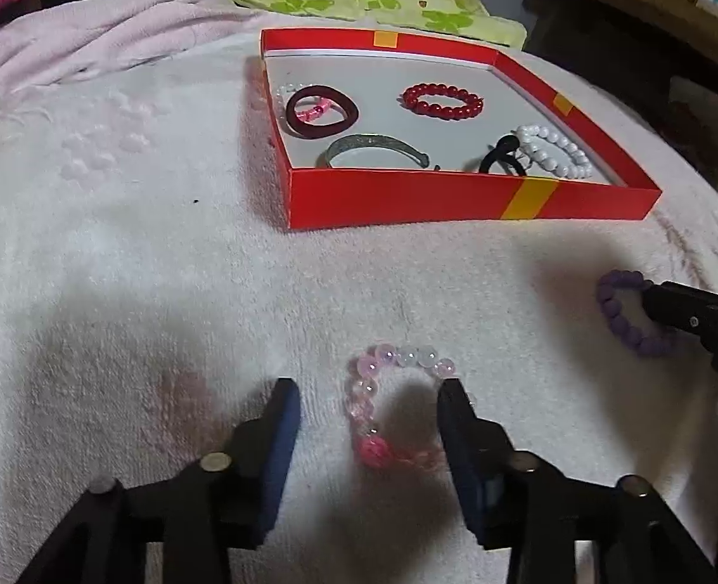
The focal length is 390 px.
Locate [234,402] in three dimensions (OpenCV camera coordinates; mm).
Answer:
(-41, 37, 120)

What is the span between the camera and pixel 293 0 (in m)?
0.533

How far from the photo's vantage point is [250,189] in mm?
194

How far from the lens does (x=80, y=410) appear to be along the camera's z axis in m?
0.105

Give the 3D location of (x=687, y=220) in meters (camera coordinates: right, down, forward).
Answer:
(0.322, -0.070, 0.275)

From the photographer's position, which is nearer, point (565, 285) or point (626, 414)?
point (626, 414)

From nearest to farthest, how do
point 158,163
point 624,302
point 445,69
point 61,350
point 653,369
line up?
point 61,350
point 653,369
point 624,302
point 158,163
point 445,69

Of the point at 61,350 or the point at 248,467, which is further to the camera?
the point at 61,350

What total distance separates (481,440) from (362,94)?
0.264 m

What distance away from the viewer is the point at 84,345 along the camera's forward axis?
12.0 centimetres

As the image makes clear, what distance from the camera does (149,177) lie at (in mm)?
189

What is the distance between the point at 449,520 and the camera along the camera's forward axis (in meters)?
0.105

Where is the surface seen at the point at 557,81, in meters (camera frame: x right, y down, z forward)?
(0.312, -0.331, 0.489)

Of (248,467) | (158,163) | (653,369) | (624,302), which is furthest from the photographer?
(158,163)

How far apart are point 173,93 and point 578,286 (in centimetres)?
31.5

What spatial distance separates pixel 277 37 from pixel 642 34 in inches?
38.25

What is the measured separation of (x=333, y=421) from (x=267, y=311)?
50mm

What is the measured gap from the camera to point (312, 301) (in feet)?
0.496

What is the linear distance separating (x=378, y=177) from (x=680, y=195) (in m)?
0.383

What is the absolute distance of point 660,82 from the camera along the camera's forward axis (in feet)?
2.078

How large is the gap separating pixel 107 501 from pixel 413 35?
1.430 ft

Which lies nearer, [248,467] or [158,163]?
[248,467]

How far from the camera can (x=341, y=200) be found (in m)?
0.165
